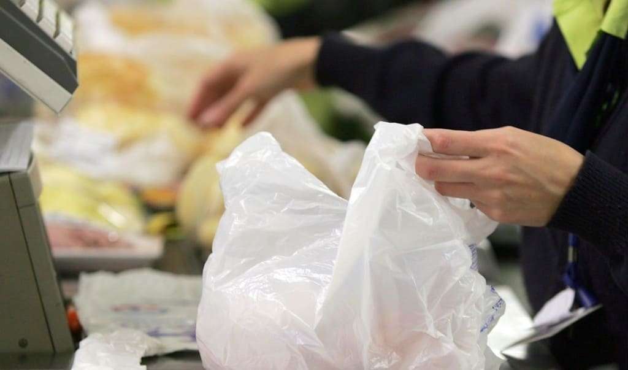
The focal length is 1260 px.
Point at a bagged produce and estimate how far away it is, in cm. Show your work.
Location: (344, 266)
Edge pixels: (209, 259), (500, 299)
Size in the image = sqrt((500 - 209)**2 + (299 - 259)**2) = 294 px
Real size ~ 28.0 cm
Distance = focal length * real size / size in the image = 1260 * 28.0 / 294 = 120.0 cm
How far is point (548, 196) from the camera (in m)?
1.24
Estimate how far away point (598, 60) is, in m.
1.42
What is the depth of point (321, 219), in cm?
126.3
